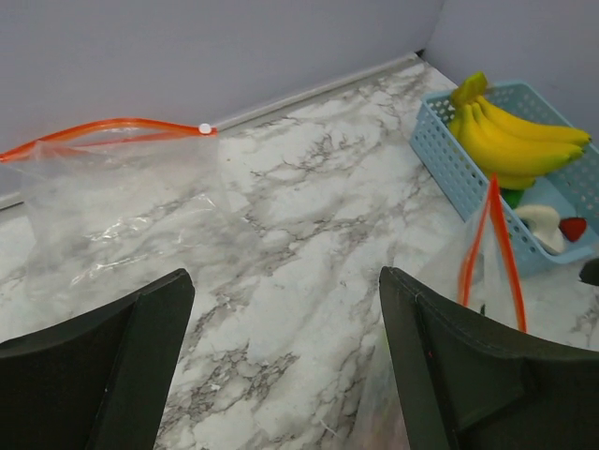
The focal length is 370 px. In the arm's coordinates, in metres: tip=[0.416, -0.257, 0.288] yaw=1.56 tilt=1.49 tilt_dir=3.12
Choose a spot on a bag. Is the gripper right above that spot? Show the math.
Bag: pixel (124, 194)
Spot straight below the gripper: (261, 401)
Gap right in the image ≈ -0.193 m
Gap up in the image ≈ 0.246 m
Image right, in the arm's axes = (cos(yaw), sin(yaw)) = (cos(1.56), sin(1.56)) = (0.011, 1.000)
Image up, in the arm's axes = (-sin(yaw), cos(yaw)) = (-1.000, 0.011)
Move = gap right × image right + gap up × image up = -0.193 × (0.011, 1.000) + 0.246 × (-1.000, 0.011) = (-0.248, -0.190) m
New position = tip + move = (0.416, -0.257) + (-0.248, -0.190) = (0.168, -0.447) m
Length of the move = √((-0.248)² + (-0.190)²) = 0.312 m
Lined up (within 0.02 m)? 0.312 ≥ 0.02, so no
